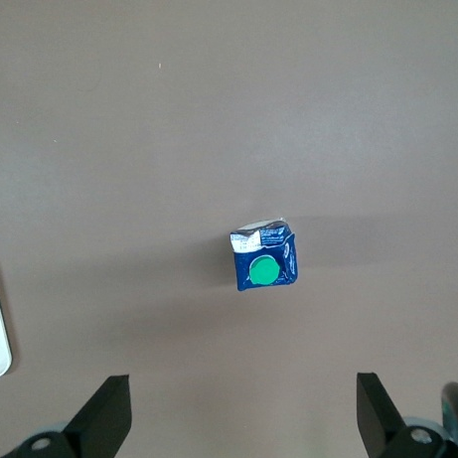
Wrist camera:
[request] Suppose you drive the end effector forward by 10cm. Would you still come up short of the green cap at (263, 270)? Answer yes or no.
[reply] yes
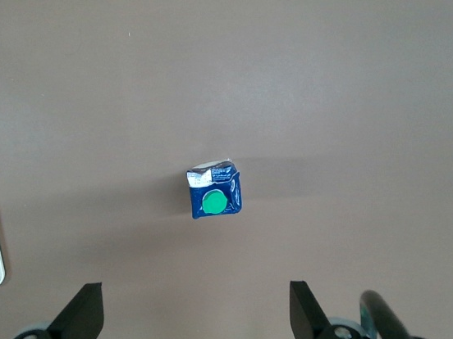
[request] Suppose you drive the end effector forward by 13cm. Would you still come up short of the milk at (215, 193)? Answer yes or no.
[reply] yes
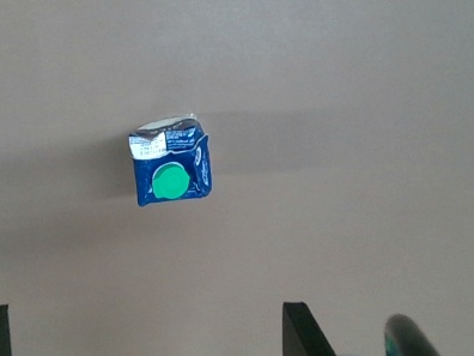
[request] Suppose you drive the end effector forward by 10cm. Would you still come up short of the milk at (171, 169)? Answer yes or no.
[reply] yes
